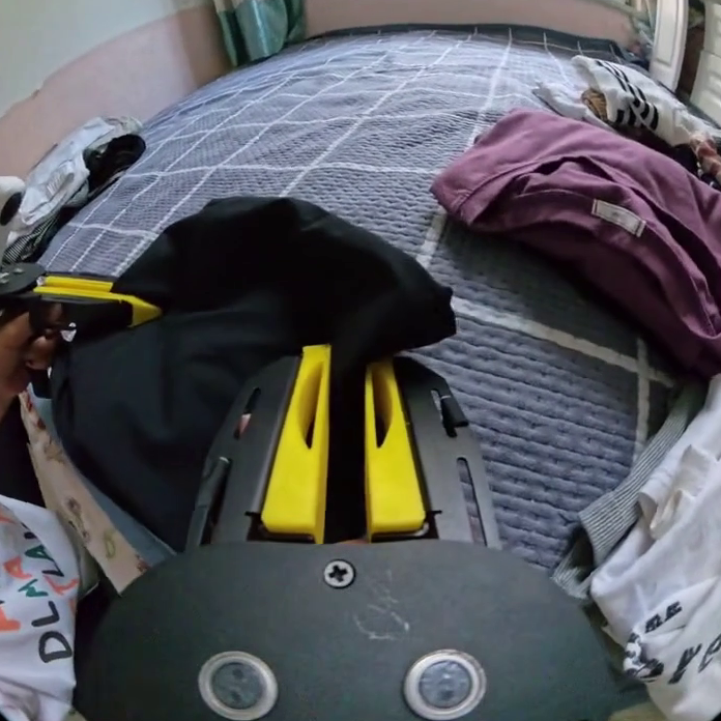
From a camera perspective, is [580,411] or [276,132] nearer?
[580,411]

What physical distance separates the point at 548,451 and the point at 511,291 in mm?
119

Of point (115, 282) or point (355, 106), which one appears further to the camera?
point (355, 106)

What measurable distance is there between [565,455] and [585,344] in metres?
0.082

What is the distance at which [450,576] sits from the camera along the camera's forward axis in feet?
0.147

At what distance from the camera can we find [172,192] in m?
0.389

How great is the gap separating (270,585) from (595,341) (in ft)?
0.771

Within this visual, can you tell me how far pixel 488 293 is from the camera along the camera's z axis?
0.672 feet

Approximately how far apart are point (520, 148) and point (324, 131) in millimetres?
328

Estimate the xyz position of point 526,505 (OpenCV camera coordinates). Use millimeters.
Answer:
(97, 85, 143)

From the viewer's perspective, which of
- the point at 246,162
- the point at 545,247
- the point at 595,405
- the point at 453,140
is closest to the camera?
the point at 595,405

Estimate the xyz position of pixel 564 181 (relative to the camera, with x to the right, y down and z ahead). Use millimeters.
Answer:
(149, -129, 157)

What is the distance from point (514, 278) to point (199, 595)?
250 millimetres

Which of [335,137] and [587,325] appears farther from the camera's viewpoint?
[335,137]

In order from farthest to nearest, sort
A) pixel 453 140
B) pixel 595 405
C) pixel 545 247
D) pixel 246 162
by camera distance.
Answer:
pixel 246 162 → pixel 453 140 → pixel 545 247 → pixel 595 405

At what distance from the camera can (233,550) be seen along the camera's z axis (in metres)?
0.048

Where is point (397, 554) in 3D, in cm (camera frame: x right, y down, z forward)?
(0.7, 3.7, 4.9)

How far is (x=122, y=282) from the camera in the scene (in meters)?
0.225

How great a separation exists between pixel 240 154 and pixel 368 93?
0.306 meters

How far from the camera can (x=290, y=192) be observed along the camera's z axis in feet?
1.026

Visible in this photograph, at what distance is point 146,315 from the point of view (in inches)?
8.79

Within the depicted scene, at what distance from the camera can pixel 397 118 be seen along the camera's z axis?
0.363 metres

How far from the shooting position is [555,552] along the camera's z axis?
0.125m
